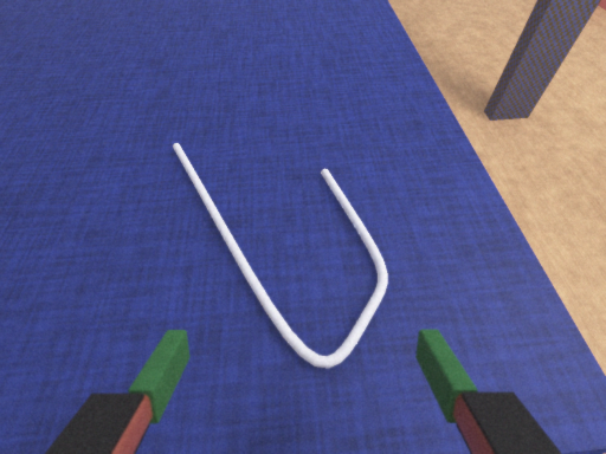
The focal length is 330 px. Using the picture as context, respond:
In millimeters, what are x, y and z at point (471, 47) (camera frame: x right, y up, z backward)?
(1076, 1144, -2103)

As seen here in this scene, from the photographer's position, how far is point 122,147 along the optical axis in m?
0.315

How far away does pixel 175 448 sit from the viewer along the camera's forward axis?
17.3 centimetres

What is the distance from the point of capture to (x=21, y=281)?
23.3 centimetres

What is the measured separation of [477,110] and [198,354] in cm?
193.4

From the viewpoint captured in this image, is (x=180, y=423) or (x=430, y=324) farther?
(x=430, y=324)

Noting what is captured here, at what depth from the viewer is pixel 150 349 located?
0.203 meters

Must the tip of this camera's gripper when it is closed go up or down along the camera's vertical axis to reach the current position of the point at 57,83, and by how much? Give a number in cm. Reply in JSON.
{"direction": "up", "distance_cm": 21.6}

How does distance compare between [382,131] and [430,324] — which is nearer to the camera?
[430,324]

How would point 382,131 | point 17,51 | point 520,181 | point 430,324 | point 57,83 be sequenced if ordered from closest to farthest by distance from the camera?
point 430,324 → point 382,131 → point 57,83 → point 17,51 → point 520,181

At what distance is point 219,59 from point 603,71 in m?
2.471

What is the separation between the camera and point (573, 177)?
1.429m

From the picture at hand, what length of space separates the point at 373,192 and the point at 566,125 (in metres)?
1.903

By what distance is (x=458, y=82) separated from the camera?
74.05 inches

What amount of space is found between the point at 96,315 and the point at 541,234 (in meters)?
1.481

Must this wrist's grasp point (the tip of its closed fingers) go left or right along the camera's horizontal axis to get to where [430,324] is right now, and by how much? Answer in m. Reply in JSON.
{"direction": "right", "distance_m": 0.080}

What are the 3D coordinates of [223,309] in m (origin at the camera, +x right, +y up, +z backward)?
(-0.053, -0.054, -0.217)

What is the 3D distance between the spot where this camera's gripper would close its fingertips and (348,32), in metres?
0.438

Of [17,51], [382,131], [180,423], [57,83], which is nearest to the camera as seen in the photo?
[180,423]

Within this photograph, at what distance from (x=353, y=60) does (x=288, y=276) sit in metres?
0.296

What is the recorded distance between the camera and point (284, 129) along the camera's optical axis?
32.4 cm

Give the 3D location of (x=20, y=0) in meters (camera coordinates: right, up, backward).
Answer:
(-0.457, 0.367, -0.533)

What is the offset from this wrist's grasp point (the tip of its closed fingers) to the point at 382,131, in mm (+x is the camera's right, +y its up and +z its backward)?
(77, 140, -184)

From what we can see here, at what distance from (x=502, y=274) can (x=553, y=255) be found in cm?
125.5

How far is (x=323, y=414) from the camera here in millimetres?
180

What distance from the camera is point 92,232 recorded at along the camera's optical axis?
257 mm
